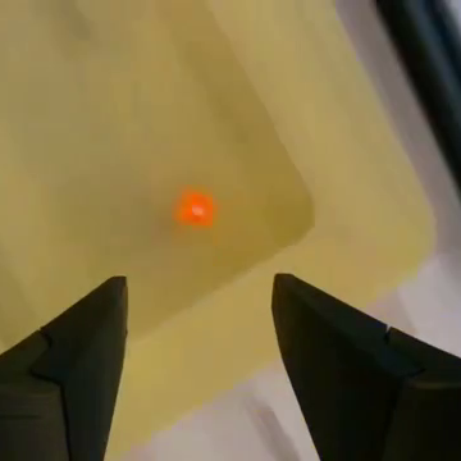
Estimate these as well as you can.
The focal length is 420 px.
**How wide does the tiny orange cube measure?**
1.8 centimetres

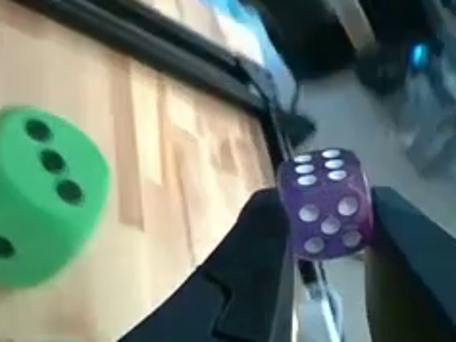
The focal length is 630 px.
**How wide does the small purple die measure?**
1.4 centimetres

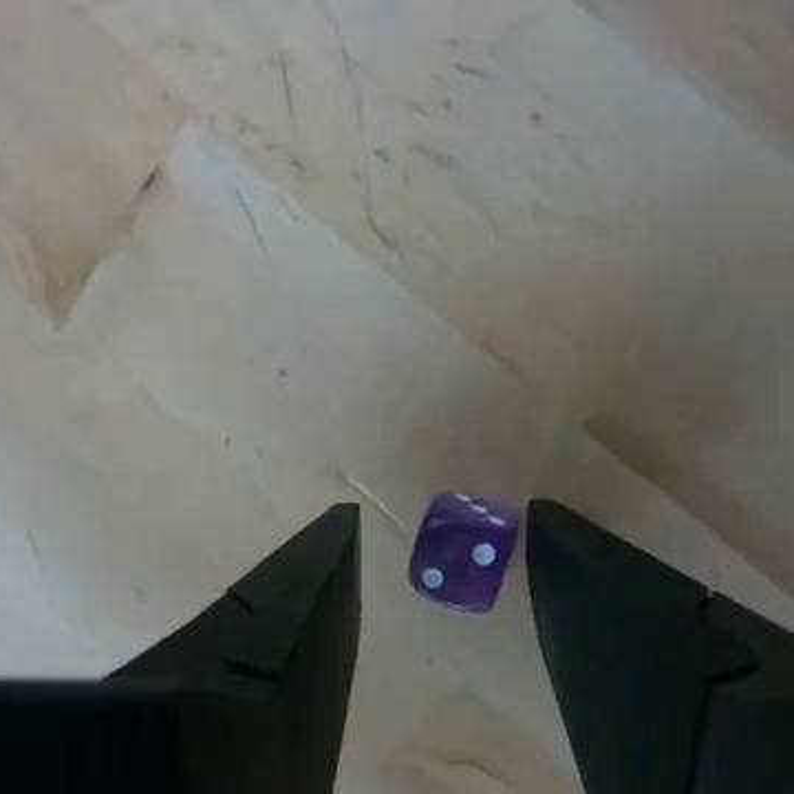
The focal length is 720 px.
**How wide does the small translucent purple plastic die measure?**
1.3 centimetres

